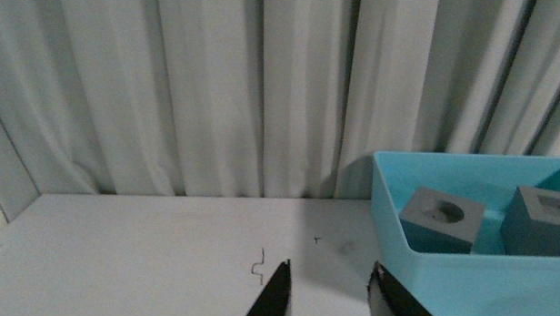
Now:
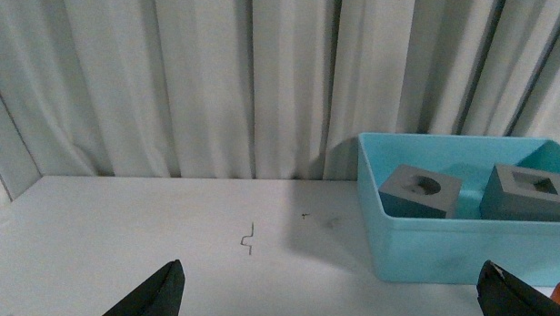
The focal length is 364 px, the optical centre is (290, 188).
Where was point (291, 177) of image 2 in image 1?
[301, 195]
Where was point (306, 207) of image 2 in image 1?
[319, 229]
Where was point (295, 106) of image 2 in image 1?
[307, 122]
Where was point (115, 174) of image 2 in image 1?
[116, 192]
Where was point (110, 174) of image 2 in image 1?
[111, 192]
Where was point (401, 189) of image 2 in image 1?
[422, 216]
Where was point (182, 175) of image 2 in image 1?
[187, 193]
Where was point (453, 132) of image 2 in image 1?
[472, 149]
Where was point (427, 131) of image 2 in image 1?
[445, 148]
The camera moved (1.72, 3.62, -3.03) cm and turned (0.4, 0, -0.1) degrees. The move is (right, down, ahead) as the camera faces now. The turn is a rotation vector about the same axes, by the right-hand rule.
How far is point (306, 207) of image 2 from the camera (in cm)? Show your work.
Same point in image 1: (319, 229)
Lens distortion: small
Without the rotation = (319, 229) rotated by (-0.4, 0, 0.1) degrees = (319, 232)
Shift in y = 232 − 207 = 25 px
Pixels from centre = 232 − 188 = 44 px
Depth = (focal length × move down − pixels from centre × move ahead) / shift = (364 × 3.62 − 44 × (-3.03)) / 25 = (1317.68 − (-133.32)) / 25 = 1451 / 25 = 58.0 cm
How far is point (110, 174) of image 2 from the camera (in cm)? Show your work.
Same point in image 1: (111, 192)
Lens distortion: small
Without the rotation = (111, 192) rotated by (-0.4, 0, 0.1) degrees = (111, 194)
Shift in y = 194 − 174 = 20 px
Pixels from centre = 194 − 188 = 6 px
Depth = (focal length × move down − pixels from centre × move ahead) / shift = (364 × 3.62 − 6 × (-3.03)) / 20 = (1317.68 − (-18.18)) / 20 = 1335.86 / 20 = 66.8 cm
